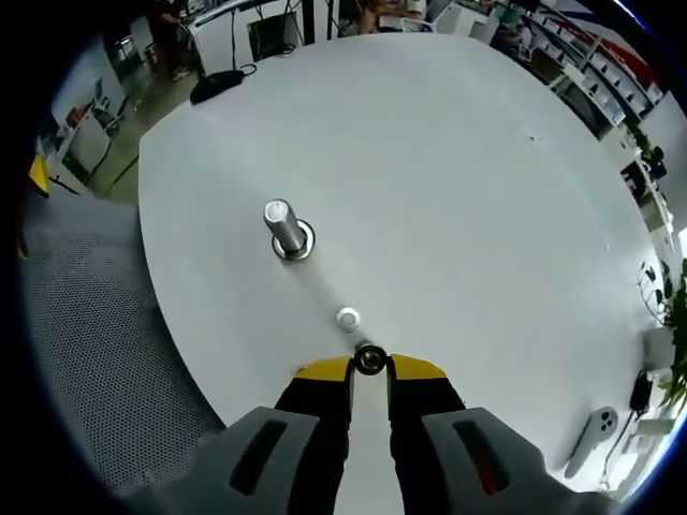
distance from camera to point (472, 251) - 8.2 inches
point (342, 92) depth (from camera) - 10.7 inches
distance from camera to point (345, 172) - 8.8 inches
straight-line distance point (497, 401) to point (499, 314) - 3.6 inches
line length point (490, 230) to point (472, 251) - 1.5 inches
point (490, 230) depth estimate - 8.5 inches
closer one (point (176, 206), point (497, 401)) - point (497, 401)
